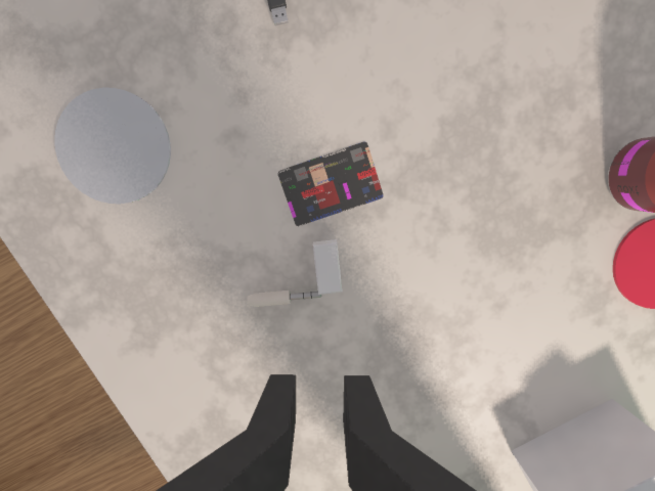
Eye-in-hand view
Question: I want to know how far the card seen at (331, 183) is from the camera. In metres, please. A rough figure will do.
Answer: It's roughly 0.37 m from the lens.

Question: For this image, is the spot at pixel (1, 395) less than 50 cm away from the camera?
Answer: Nope

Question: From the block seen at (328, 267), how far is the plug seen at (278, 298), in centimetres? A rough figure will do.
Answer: About 6 cm.

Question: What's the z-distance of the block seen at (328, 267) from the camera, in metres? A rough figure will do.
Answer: 0.36 m from the camera.

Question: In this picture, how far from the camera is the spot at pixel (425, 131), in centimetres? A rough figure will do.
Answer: Close to 36 cm.

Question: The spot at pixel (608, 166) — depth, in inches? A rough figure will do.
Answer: Its depth is about 15 in.

